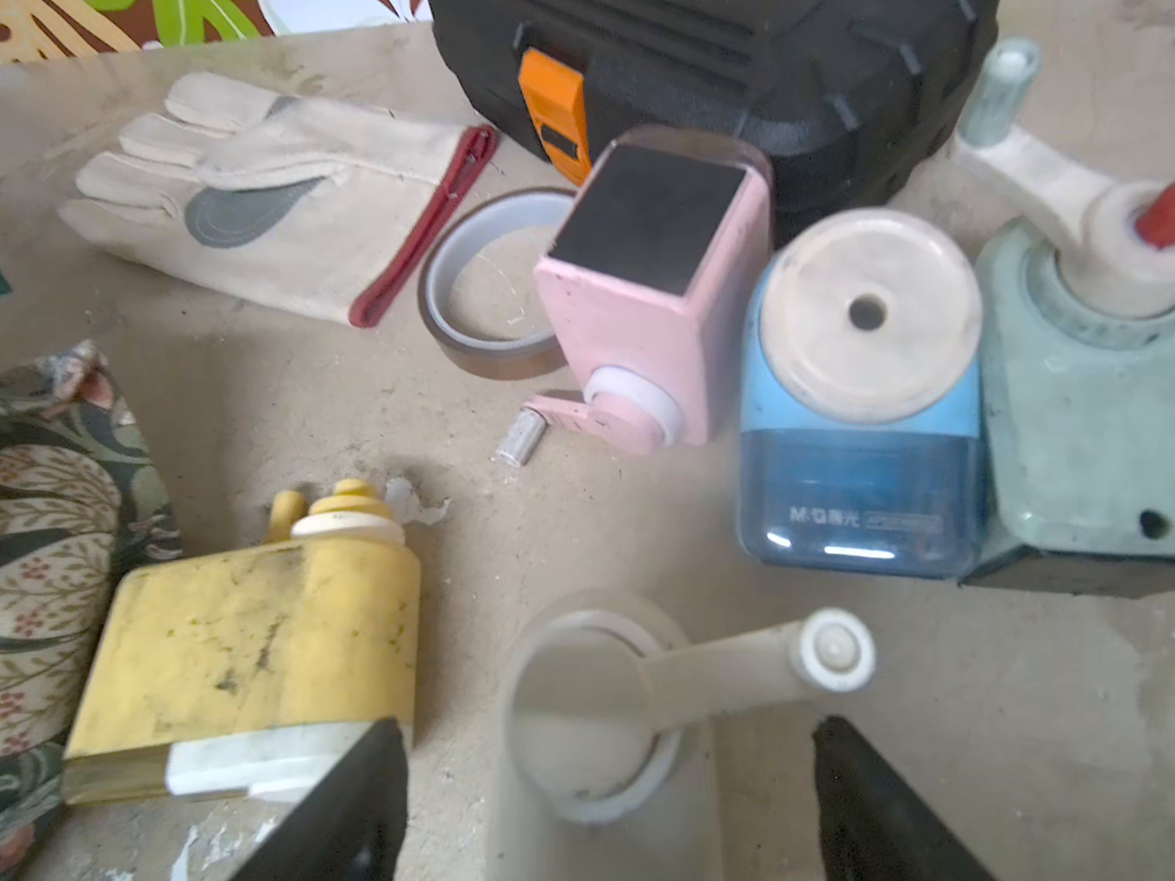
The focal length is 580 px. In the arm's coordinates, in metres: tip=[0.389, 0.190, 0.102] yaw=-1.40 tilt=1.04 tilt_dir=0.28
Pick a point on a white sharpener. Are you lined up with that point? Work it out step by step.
White sharpener: pixel (606, 801)
Spot straight below the gripper: (620, 759)
Error right in the picture ≈ -0.003 m
Error up in the picture ≈ -0.006 m
Picture right, in the arm's axes = (cos(yaw), sin(yaw)) = (cos(-1.40), sin(-1.40)) = (0.170, -0.985)
Picture up, in the arm's axes = (-sin(yaw), cos(yaw)) = (0.985, 0.170)
Move = error right × picture right + error up × picture up = -0.003 × (0.170, -0.985) + (-0.006) × (0.985, 0.170) = (-0.006, 0.002) m
Goal = tip + move = (0.389, 0.190) + (-0.006, 0.002) = (0.383, 0.192) m
Length of the move = √((-0.006)² + 0.002²) = 0.006 m
Lined up (within 0.02 m)? 0.006 < 0.02, so yes
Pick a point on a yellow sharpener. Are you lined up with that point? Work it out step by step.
Yellow sharpener: pixel (256, 650)
Spot straight below the gripper: (620, 759)
Error right in the picture ≈ -0.104 m
Error up in the picture ≈ 0.027 m
Picture right, in the arm's axes = (cos(yaw), sin(yaw)) = (cos(-1.40), sin(-1.40)) = (0.170, -0.985)
Picture up, in the arm's axes = (-sin(yaw), cos(yaw)) = (0.985, 0.170)
Move = error right × picture right + error up × picture up = -0.104 × (0.170, -0.985) + 0.027 × (0.985, 0.170) = (0.009, 0.107) m
Goal = tip + move = (0.389, 0.190) + (0.009, 0.107) = (0.398, 0.297) m
Length of the move = √(0.009² + 0.107²) = 0.107 m
Lined up (within 0.02 m)? 0.107 ≥ 0.02, so no
